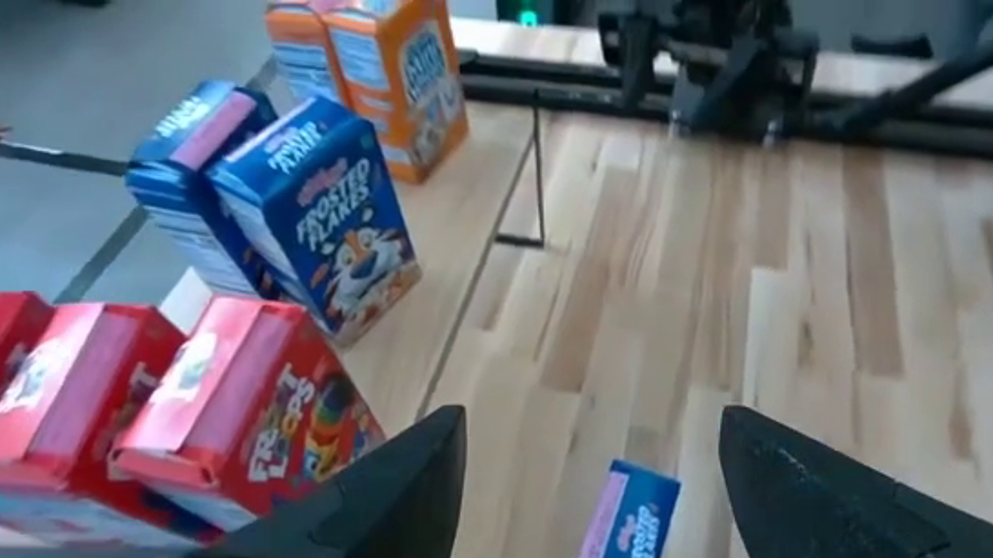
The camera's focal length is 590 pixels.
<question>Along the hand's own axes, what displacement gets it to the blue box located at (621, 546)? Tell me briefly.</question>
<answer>2.8cm right, 15.8cm down and 15.8cm forward.</answer>
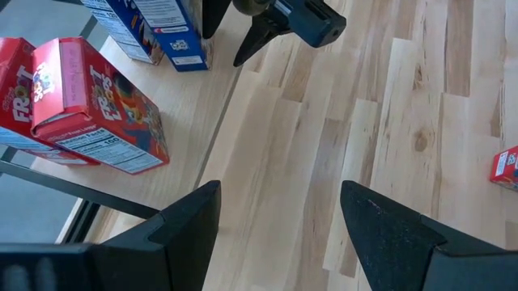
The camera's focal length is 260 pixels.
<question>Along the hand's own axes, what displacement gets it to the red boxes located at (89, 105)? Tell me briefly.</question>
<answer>12.6cm left, 2.2cm up and 7.8cm forward.</answer>
